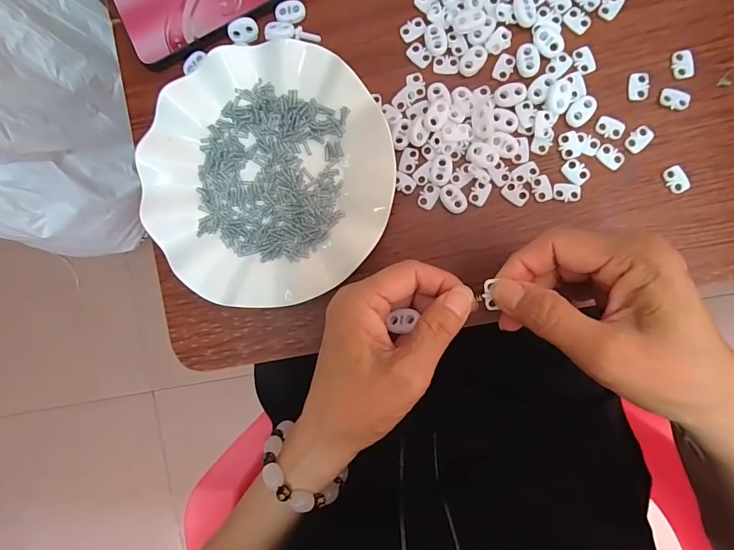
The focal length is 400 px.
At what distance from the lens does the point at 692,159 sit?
283 millimetres

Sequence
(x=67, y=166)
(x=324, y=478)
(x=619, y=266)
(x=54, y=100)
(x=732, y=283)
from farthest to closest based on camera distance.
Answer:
1. (x=732, y=283)
2. (x=67, y=166)
3. (x=54, y=100)
4. (x=324, y=478)
5. (x=619, y=266)

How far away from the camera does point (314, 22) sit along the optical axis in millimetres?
309

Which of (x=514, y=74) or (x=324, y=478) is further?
(x=514, y=74)

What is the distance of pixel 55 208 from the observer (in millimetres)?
612

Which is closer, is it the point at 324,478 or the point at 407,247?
the point at 324,478

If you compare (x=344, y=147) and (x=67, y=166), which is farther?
(x=67, y=166)

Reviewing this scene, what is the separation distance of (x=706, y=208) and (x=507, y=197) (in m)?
0.135

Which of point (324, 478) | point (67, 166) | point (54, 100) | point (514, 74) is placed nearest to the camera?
point (324, 478)

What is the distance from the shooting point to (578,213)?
29.2 cm

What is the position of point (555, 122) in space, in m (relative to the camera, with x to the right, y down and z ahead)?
(0.134, -0.109, 0.288)

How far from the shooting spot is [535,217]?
295 millimetres

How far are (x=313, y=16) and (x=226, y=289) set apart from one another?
217 millimetres

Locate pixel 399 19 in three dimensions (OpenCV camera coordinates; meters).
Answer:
(0.024, -0.191, 0.302)

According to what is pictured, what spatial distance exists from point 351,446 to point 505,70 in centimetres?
27.4

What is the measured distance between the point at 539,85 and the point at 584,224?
104 millimetres

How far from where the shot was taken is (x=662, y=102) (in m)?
0.283

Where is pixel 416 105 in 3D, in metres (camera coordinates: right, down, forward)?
(0.036, -0.126, 0.300)

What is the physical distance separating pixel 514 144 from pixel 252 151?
0.638 feet

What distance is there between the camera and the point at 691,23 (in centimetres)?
28.5

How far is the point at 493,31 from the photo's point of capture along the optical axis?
29.2 centimetres

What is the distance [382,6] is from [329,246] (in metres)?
0.186

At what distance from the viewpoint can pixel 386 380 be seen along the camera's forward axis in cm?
20.1
